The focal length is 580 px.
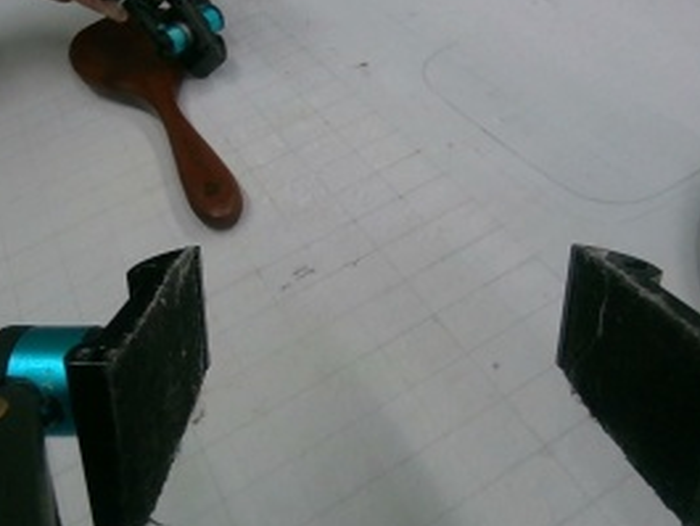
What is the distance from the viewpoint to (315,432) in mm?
192

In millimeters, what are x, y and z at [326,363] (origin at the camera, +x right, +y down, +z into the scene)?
(-9, 36, 208)

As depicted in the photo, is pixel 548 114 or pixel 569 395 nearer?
pixel 569 395

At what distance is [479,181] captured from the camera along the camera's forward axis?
25.4 cm

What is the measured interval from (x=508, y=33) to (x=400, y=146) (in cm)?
10.8

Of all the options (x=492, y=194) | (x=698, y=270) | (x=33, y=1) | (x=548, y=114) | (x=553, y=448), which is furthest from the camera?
(x=33, y=1)

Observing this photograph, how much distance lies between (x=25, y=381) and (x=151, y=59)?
1.025 feet

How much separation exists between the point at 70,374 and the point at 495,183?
0.215 m

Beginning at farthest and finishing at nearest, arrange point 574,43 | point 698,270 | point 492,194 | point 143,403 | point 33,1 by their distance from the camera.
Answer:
1. point 33,1
2. point 574,43
3. point 492,194
4. point 698,270
5. point 143,403

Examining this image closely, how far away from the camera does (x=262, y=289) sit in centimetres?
23.2

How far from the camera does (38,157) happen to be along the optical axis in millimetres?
307

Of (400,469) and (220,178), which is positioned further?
(220,178)

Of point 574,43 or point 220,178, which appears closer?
point 220,178

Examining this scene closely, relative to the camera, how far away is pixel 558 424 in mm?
184

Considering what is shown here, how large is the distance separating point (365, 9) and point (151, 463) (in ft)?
1.118

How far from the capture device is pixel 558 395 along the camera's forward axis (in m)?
0.190

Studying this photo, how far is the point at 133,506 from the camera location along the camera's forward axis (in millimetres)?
72

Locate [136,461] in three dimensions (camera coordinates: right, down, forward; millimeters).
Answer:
(-28, 25, 72)

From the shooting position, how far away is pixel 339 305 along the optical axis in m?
0.222

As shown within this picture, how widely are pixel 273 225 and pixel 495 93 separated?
0.133 m

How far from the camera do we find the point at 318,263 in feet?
0.776

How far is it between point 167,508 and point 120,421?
0.432 ft

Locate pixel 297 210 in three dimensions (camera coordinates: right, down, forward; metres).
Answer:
(-0.024, -0.024, 0.258)
